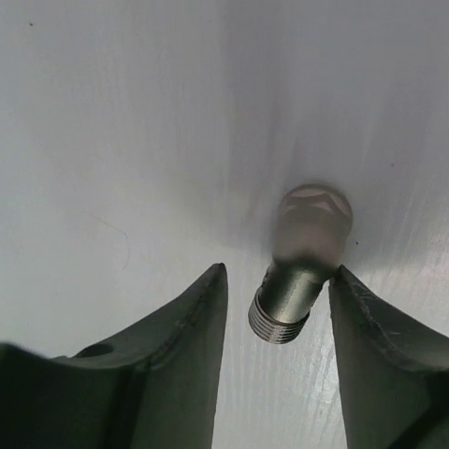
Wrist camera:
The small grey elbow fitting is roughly 2.0 cm across.
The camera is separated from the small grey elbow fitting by 12.6 cm.
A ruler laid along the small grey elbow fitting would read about 5.5 cm.
